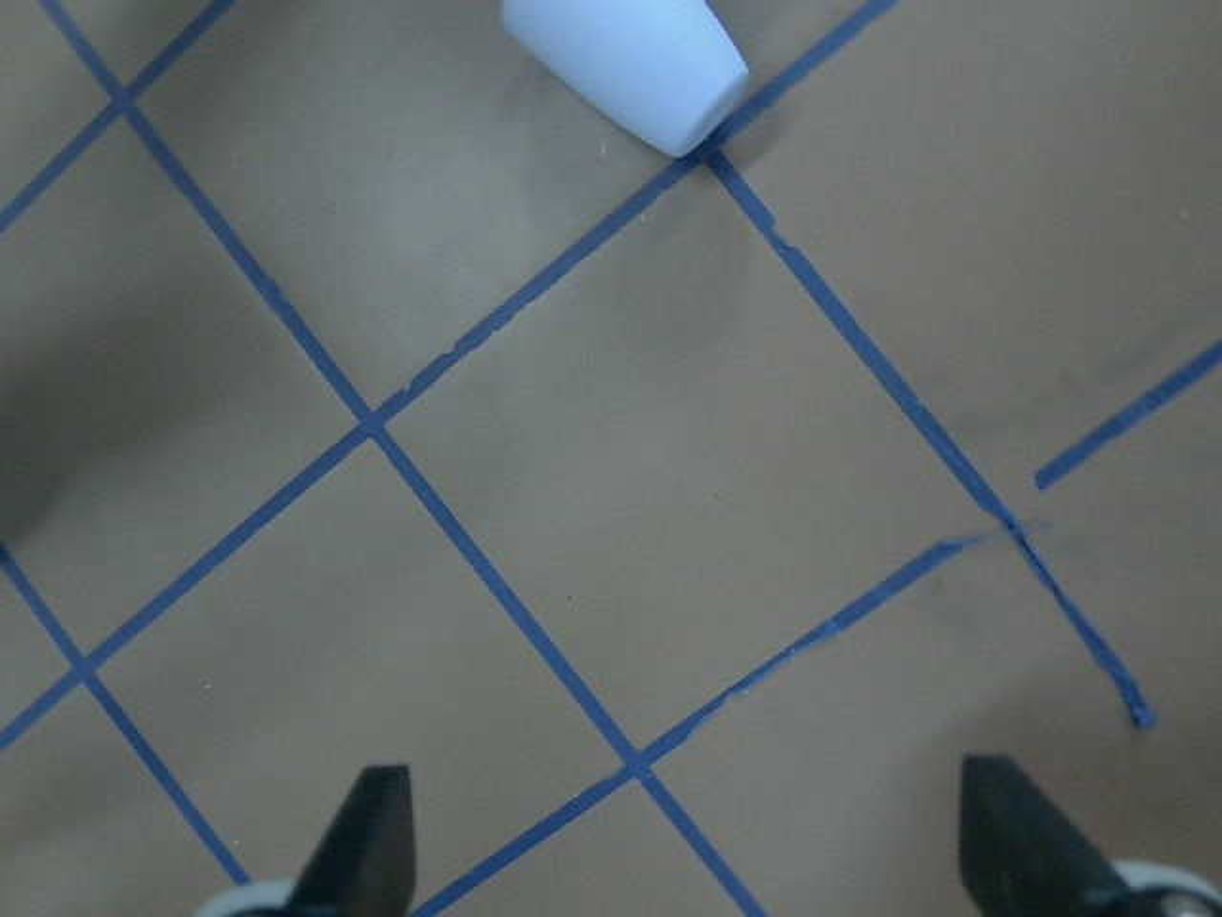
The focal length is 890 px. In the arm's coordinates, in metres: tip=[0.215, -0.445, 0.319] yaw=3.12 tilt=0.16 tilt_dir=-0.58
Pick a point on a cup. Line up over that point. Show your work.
Cup: pixel (621, 58)
Going straight down, the gripper lands at: (723, 555)
Error right in the image ≈ -0.040 m
Error up in the image ≈ 0.236 m
Image right, in the arm's axes = (cos(yaw), sin(yaw)) = (cos(3.12), sin(3.12)) = (-1.000, 0.022)
Image up, in the arm's axes = (-sin(yaw), cos(yaw)) = (-0.022, -1.000)
Move = error right * image right + error up * image up = -0.040 * (-1.000, 0.022) + 0.236 * (-0.022, -1.000) = (0.035, -0.237) m
Goal = tip + move = (0.215, -0.445) + (0.035, -0.237) = (0.250, -0.682) m
Length of the move = sqrt(0.035^2 + (-0.237)^2) = 0.240 m
Lined up already (within 0.02 m)? 0.240 >= 0.02, so no
